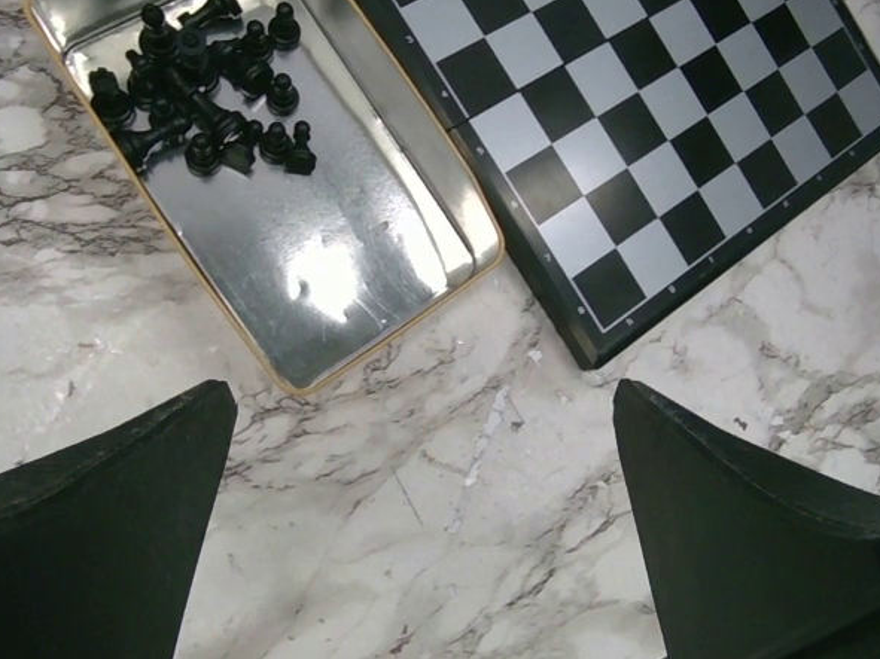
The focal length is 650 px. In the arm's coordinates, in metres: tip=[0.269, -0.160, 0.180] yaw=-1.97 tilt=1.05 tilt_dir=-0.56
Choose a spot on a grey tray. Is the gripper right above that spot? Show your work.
Grey tray: at (329, 252)
Where the gripper would land: (339, 405)
Gap right in the image ~ -0.006 m
Gap up in the image ~ 0.073 m
Image right, in the arm's axes = (cos(yaw), sin(yaw)) = (cos(-1.97), sin(-1.97)) = (-0.389, -0.921)
Image up, in the arm's axes = (-sin(yaw), cos(yaw)) = (0.921, -0.389)
Move = gap right * image right + gap up * image up = -0.006 * (-0.389, -0.921) + 0.073 * (0.921, -0.389) = (0.070, -0.023) m
Goal = tip + move = (0.269, -0.160) + (0.070, -0.023) = (0.339, -0.183) m
Distance to move = sqrt(0.070**2 + (-0.023)**2) = 0.074 m
Lined up (within 0.02 m)? 0.074 >= 0.02, so no
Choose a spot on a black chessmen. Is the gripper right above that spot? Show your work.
Black chessmen: at (282, 29)
Where the gripper would land: (339, 405)
Gap right in the image ~ -0.033 m
Gap up in the image ~ 0.178 m
Image right, in the arm's axes = (cos(yaw), sin(yaw)) = (cos(-1.97), sin(-1.97)) = (-0.389, -0.921)
Image up, in the arm's axes = (-sin(yaw), cos(yaw)) = (0.921, -0.389)
Move = gap right * image right + gap up * image up = -0.033 * (-0.389, -0.921) + 0.178 * (0.921, -0.389) = (0.177, -0.039) m
Goal = tip + move = (0.269, -0.160) + (0.177, -0.039) = (0.446, -0.199) m
Distance to move = sqrt(0.177**2 + (-0.039)**2) = 0.181 m
Lined up (within 0.02 m)? 0.181 >= 0.02, so no
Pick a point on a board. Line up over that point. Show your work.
Board: at (654, 88)
Where the gripper would land: (339, 405)
Gap right in the image ~ 0.167 m
Gap up in the image ~ 0.173 m
Image right, in the arm's axes = (cos(yaw), sin(yaw)) = (cos(-1.97), sin(-1.97)) = (-0.389, -0.921)
Image up, in the arm's axes = (-sin(yaw), cos(yaw)) = (0.921, -0.389)
Move = gap right * image right + gap up * image up = 0.167 * (-0.389, -0.921) + 0.173 * (0.921, -0.389) = (0.094, -0.221) m
Goal = tip + move = (0.269, -0.160) + (0.094, -0.221) = (0.363, -0.381) m
Distance to move = sqrt(0.094**2 + (-0.221)**2) = 0.240 m
Lined up before the move (within 0.02 m)? 0.240 >= 0.02, so no
